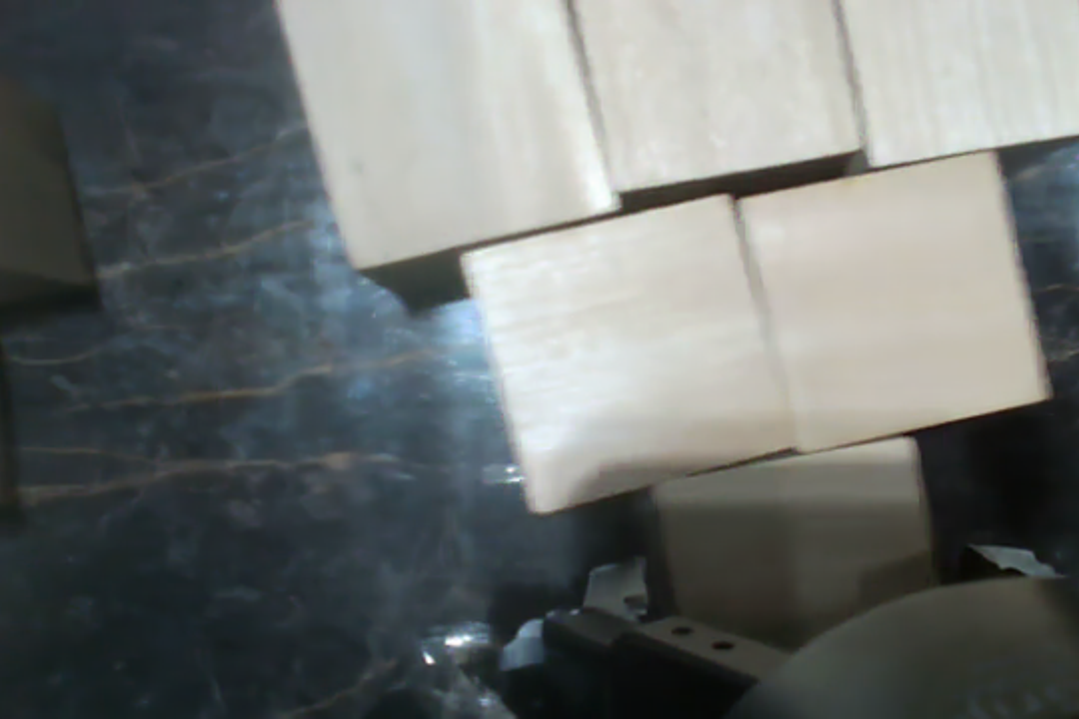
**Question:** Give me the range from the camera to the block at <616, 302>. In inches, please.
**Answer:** 7.7

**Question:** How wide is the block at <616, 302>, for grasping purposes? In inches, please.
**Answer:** 2.3

